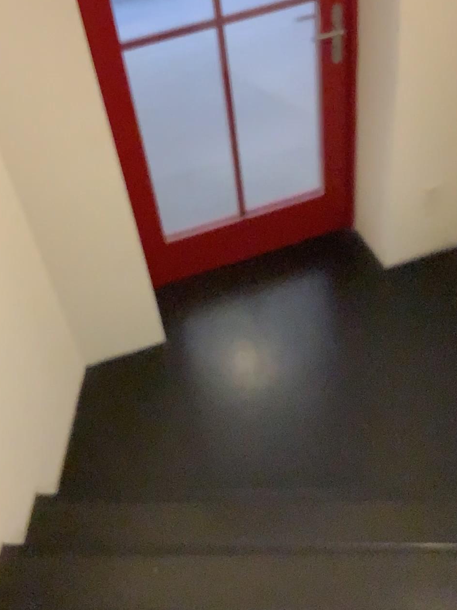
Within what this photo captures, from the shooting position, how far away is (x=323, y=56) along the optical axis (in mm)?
3010

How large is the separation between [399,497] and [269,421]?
0.62m

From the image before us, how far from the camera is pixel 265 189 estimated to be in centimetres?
390

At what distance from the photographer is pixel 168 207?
4.05 meters

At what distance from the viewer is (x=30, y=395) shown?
2.68 metres

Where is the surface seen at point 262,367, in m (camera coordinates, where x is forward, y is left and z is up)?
(3.17, -0.14, -0.25)

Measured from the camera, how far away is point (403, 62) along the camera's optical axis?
9.26 feet

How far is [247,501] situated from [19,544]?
75 centimetres

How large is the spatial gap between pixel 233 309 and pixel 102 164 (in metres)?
1.00

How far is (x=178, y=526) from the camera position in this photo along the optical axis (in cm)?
249

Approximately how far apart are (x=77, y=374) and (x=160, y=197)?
125cm

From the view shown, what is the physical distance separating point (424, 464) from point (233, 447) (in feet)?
2.30

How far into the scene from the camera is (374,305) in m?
3.35

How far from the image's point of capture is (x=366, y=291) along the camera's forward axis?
11.2 ft

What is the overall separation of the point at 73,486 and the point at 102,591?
678mm

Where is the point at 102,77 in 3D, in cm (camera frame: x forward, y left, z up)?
(256, 40, 73)

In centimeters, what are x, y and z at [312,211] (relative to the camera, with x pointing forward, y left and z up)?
(356, -38, 42)

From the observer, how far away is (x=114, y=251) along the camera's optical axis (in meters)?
2.90
